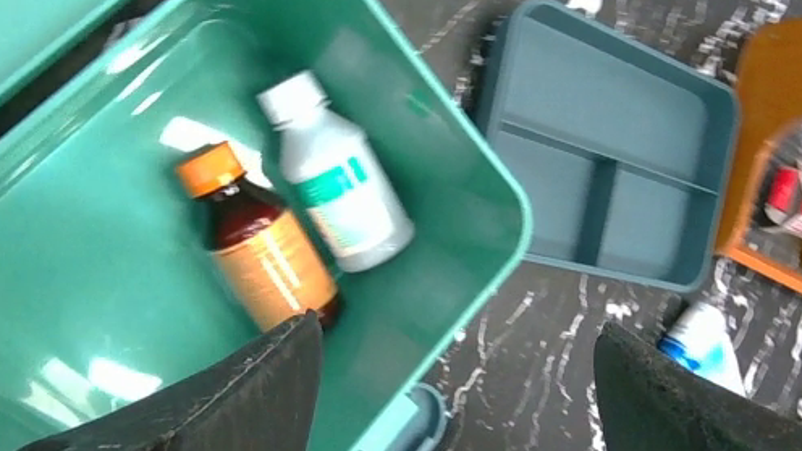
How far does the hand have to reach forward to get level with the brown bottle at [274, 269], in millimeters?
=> About 99 mm
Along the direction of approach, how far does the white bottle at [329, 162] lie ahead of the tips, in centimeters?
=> About 14.3 cm
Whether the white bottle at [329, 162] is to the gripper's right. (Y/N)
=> N
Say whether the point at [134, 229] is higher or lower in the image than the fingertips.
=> Higher
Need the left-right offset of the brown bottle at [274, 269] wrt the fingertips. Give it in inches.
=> Left by 3.4 in
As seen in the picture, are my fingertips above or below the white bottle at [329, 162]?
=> Below
